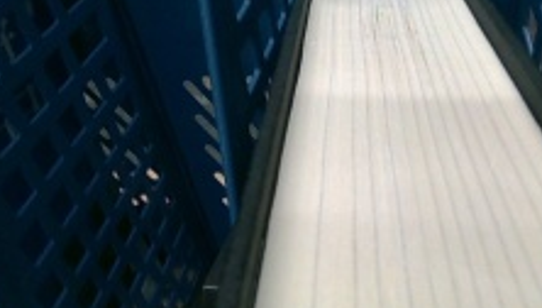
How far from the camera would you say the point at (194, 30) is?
239mm
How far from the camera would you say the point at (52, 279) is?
204mm
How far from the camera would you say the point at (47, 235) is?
197mm
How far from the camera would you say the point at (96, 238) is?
222mm
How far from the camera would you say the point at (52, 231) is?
197mm
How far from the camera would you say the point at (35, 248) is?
195mm
